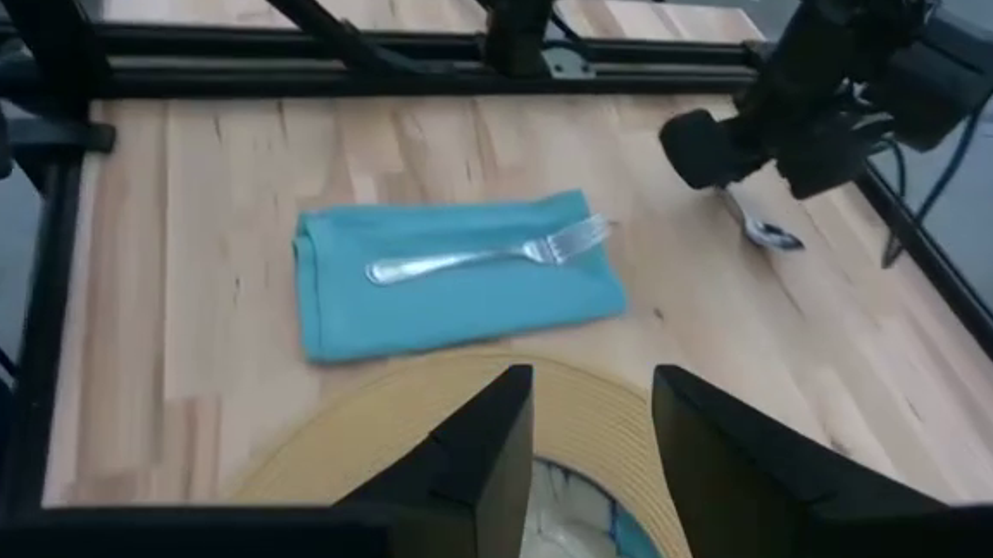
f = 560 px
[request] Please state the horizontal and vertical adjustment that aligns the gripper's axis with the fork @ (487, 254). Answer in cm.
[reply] Move 5.3 cm left and 7.1 cm down.
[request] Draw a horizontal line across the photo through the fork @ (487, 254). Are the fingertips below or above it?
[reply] The fingertips appear below the fork @ (487, 254) in the photo.
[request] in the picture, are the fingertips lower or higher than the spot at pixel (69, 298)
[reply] In the picture, the fingertips appear lower than the spot at pixel (69, 298).
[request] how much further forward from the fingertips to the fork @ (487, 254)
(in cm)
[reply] Around 32.3 cm to go.
